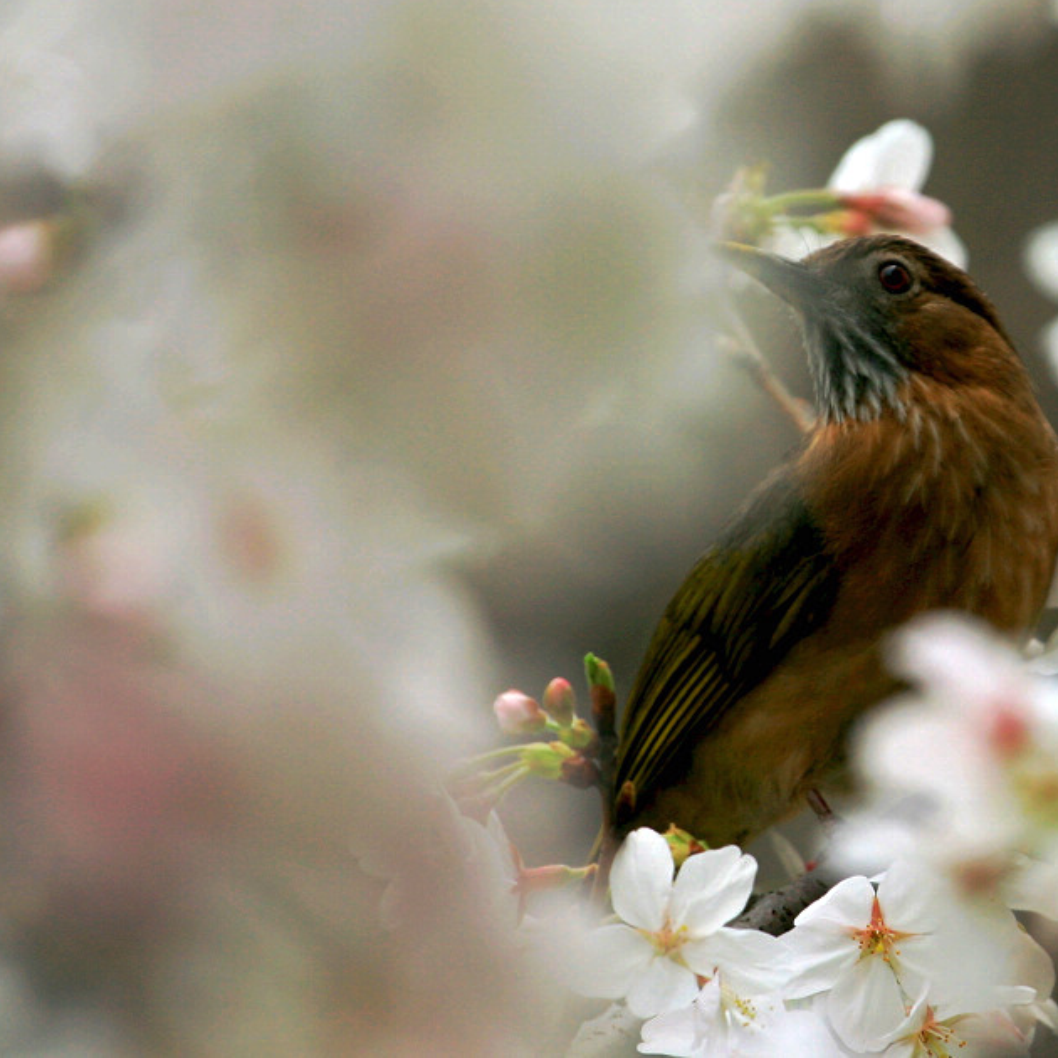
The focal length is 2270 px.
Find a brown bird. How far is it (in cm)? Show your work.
Location: (845, 539)
Edge pixels: (686, 828), (979, 296)
Size in pixels = √((979 − 686)² + (828 − 296)²) = 607 px
Real size ≈ 14.3 cm
Depth = focal length × real size / size in pixels = 2270 × 14.3 / 607 = 53.5 cm
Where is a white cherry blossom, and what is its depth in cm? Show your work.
Location: (675, 929)
Edge pixels: (580, 958), (743, 909)
Size in pixels = √((743 − 580)² + (958 − 909)²) = 170 px
Real size ≈ 3.0 cm
Depth = focal length × real size / size in pixels = 2270 × 3.0 / 170 = 40.1 cm
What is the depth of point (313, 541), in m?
0.30
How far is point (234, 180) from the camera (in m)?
0.30
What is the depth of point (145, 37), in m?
0.31
